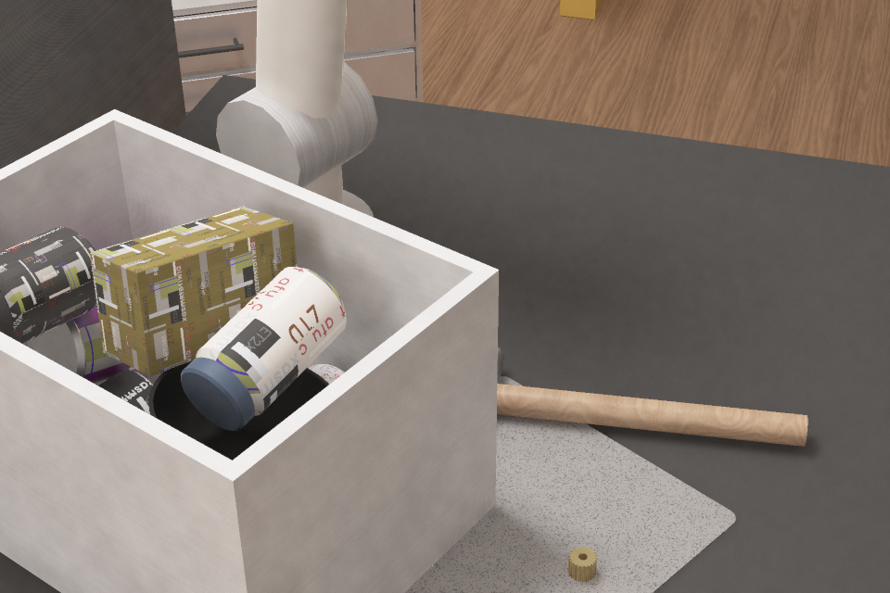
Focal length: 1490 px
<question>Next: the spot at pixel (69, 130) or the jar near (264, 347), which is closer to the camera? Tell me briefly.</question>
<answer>The jar near (264, 347) is closer.</answer>
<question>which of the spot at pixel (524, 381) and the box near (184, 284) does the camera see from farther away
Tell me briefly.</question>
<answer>I think the spot at pixel (524, 381).</answer>
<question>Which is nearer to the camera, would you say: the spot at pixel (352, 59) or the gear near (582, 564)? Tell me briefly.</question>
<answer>the gear near (582, 564)</answer>
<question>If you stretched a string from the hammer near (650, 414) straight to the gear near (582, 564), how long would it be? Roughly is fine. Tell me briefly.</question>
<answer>Approximately 17 cm.</answer>
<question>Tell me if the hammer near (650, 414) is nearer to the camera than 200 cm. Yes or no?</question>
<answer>Yes.</answer>
